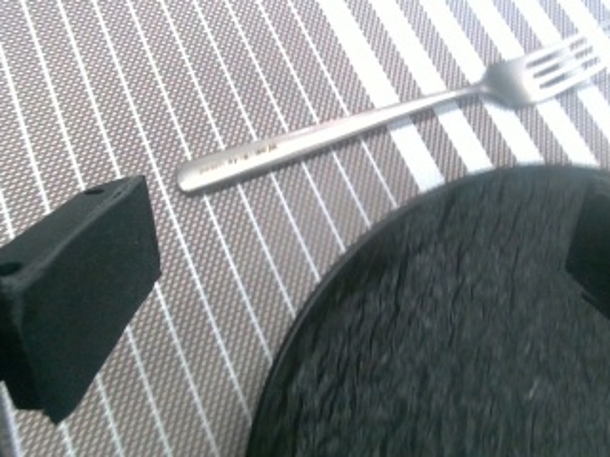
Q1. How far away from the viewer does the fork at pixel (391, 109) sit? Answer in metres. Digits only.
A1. 0.168

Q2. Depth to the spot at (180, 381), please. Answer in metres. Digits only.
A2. 0.134

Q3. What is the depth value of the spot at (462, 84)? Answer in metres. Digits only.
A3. 0.175

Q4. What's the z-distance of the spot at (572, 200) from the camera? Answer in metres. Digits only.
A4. 0.137

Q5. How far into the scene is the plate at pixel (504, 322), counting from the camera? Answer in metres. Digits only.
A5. 0.131

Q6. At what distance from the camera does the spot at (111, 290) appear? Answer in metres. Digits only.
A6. 0.075

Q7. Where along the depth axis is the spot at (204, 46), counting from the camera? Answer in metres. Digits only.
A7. 0.174

